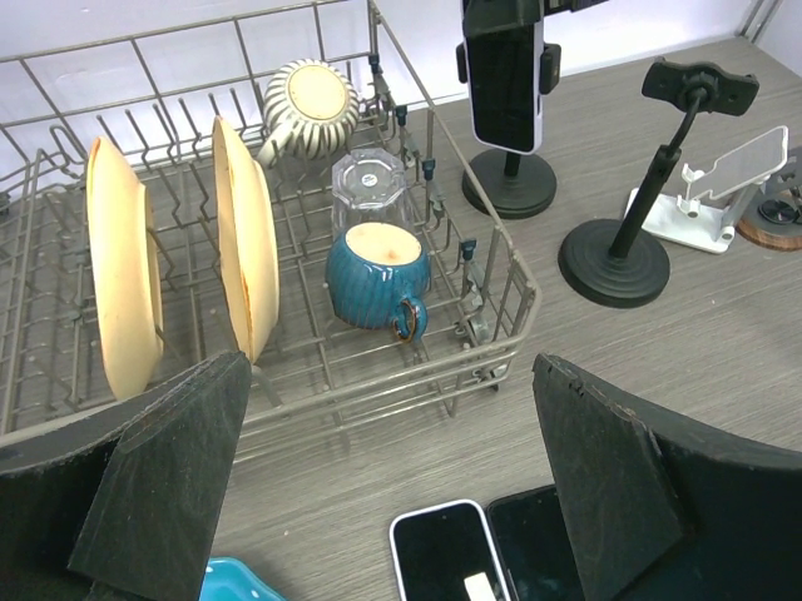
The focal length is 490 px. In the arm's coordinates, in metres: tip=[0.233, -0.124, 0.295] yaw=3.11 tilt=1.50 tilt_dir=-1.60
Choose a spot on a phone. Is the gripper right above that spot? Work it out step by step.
Phone: pixel (444, 554)
Spot straight below the gripper: (409, 536)
Offset right in the image ≈ 0.025 m
Offset up in the image ≈ -0.012 m
Image right, in the arm's axes = (cos(yaw), sin(yaw)) = (cos(3.11), sin(3.11)) = (-1.000, 0.032)
Image up, in the arm's axes = (-sin(yaw), cos(yaw)) = (-0.032, -1.000)
Move = offset right × image right + offset up × image up = 0.025 × (-1.000, 0.032) + (-0.012) × (-0.032, -1.000) = (-0.025, 0.013) m
Goal = tip + move = (0.233, -0.124) + (-0.025, 0.013) = (0.208, -0.111) m
Length of the move = √((-0.025)² + 0.013²) = 0.028 m
Lined up (within 0.02 m)? 0.028 ≥ 0.02, so no
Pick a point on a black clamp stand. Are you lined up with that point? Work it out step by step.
Black clamp stand: pixel (614, 262)
Spot straight below the gripper: (409, 536)
Offset right in the image ≈ 0.216 m
Offset up in the image ≈ 0.252 m
Image right, in the arm's axes = (cos(yaw), sin(yaw)) = (cos(3.11), sin(3.11)) = (-1.000, 0.032)
Image up, in the arm's axes = (-sin(yaw), cos(yaw)) = (-0.032, -1.000)
Move = offset right × image right + offset up × image up = 0.216 × (-1.000, 0.032) + 0.252 × (-0.032, -1.000) = (-0.224, -0.245) m
Goal = tip + move = (0.233, -0.124) + (-0.224, -0.245) = (0.009, -0.369) m
Length of the move = √((-0.224)² + (-0.245)²) = 0.332 m
Lined up (within 0.02 m)? 0.332 ≥ 0.02, so no
